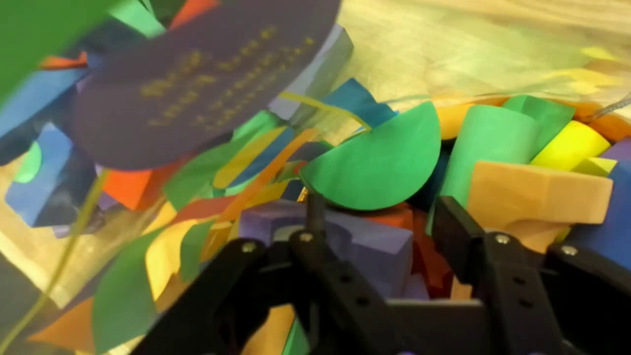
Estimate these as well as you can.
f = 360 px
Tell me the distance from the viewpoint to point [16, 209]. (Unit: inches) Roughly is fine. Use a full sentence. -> The camera sees point [16, 209] at a depth of 11 inches.
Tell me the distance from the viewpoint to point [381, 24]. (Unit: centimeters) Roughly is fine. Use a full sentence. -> Point [381, 24] sits 28 centimeters from the camera.
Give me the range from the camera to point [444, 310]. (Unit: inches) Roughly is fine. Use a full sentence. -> Point [444, 310] appears at a camera distance of 4 inches.
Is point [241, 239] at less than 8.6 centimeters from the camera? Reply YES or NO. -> NO
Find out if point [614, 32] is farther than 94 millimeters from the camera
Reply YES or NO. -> YES
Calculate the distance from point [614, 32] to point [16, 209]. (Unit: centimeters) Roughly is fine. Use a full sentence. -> The distance of point [614, 32] from point [16, 209] is about 44 centimeters.
